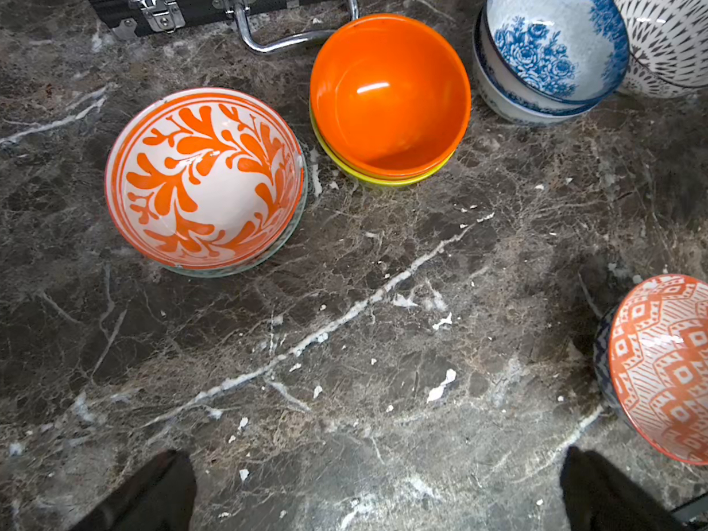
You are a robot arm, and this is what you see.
<question>The plain orange bowl at (390, 94) and the grey-green patterned bowl at (293, 224): which one is nearer to the camera?</question>
<answer>The grey-green patterned bowl.</answer>
<question>how far apart the plain yellow bowl at (373, 181) and the plain orange bowl at (390, 94)
A rough figure will do.</question>
<answer>80 mm.</answer>
<question>I want to know how far the plain yellow bowl at (373, 181) is from the camera. A rough figure will do.</question>
<answer>263 mm.</answer>
<question>Width across the plain orange bowl at (390, 94), please. A rough figure will do.</question>
<answer>110 mm.</answer>
